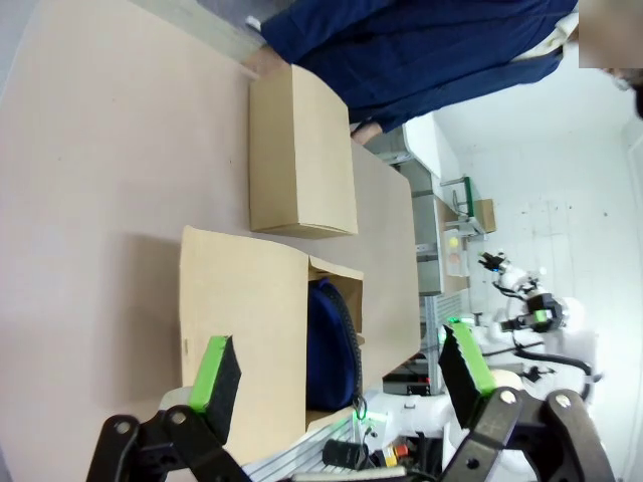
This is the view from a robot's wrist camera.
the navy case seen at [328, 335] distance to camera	56 cm
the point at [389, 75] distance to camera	75 cm
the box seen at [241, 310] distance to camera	37 cm
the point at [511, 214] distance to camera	313 cm
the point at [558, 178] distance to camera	289 cm
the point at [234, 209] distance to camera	49 cm
